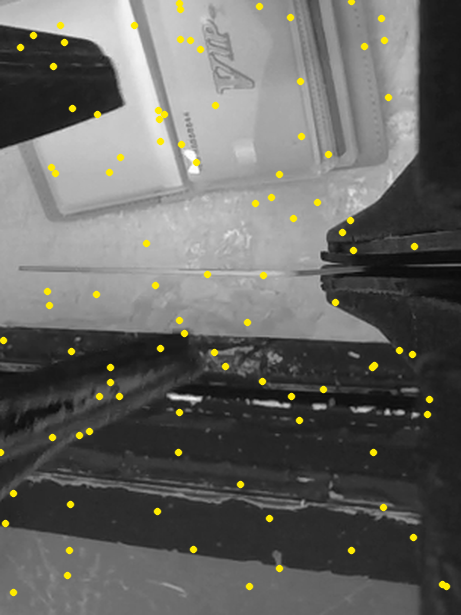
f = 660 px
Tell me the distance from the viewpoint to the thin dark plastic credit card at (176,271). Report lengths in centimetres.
roughly 31.7 cm
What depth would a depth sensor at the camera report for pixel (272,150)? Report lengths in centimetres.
roughly 25.7 cm
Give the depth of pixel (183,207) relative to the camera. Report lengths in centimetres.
roughly 30.0 cm
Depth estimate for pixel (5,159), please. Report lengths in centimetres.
roughly 30.4 cm
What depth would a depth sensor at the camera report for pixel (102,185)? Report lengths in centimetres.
roughly 28.8 cm
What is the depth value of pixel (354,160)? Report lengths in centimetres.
roughly 26.1 cm
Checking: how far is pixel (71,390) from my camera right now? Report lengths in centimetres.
roughly 9.2 cm
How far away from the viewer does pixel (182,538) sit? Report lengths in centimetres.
roughly 39.4 cm
